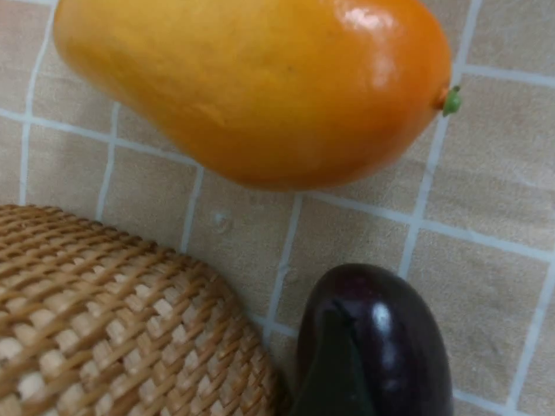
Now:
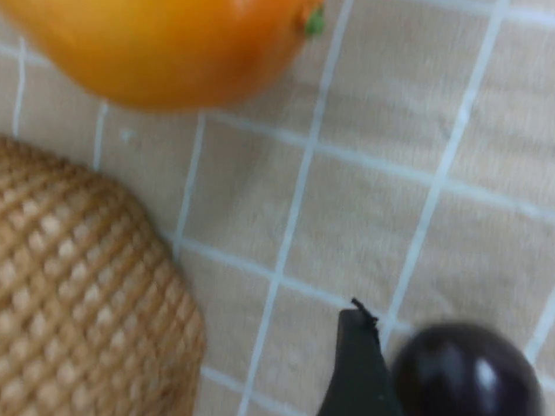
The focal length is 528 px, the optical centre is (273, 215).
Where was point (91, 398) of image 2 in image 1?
out of view
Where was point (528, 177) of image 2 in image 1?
out of view
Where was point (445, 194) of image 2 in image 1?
out of view
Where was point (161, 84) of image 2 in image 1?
[300, 160]
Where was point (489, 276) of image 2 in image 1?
out of view
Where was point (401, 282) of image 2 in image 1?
[521, 365]
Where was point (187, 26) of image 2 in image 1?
[340, 104]
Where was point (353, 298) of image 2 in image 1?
[468, 383]
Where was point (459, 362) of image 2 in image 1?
out of view
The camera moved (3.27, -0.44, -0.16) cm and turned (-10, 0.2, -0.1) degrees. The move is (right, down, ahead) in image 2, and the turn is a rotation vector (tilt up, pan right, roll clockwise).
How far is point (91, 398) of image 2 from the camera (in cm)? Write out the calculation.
Same point in image 1: out of view, so can't triangulate
Depth by eye ≈ 14.3 cm
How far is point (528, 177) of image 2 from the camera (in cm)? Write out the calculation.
Same point in image 1: out of view, so can't triangulate
Depth by eye ≈ 14.5 cm
